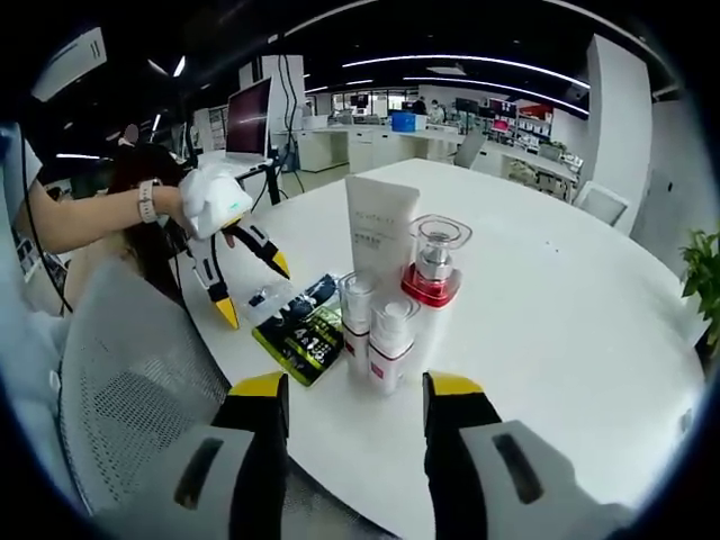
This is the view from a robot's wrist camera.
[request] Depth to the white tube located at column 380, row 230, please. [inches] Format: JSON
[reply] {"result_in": 6.5}
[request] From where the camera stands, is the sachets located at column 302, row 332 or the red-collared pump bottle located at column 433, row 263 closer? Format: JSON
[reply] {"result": "red-collared pump bottle"}
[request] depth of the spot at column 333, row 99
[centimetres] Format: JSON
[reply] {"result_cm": 469.0}
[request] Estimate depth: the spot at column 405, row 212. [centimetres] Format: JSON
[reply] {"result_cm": 14.9}
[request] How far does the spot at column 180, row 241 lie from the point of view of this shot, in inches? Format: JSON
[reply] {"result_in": 23.4}
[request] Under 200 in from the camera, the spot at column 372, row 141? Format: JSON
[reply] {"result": true}
